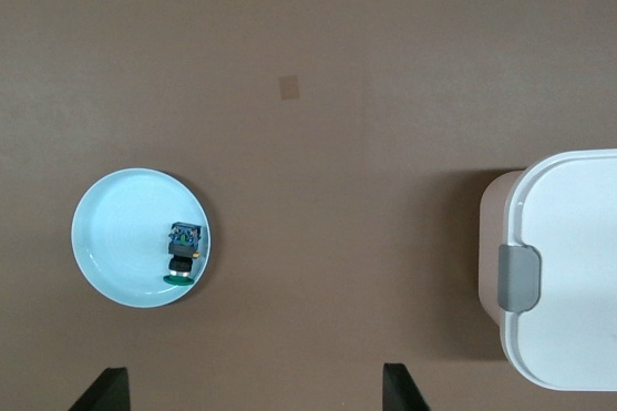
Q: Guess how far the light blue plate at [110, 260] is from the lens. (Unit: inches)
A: 22.8
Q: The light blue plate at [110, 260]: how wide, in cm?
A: 18.5
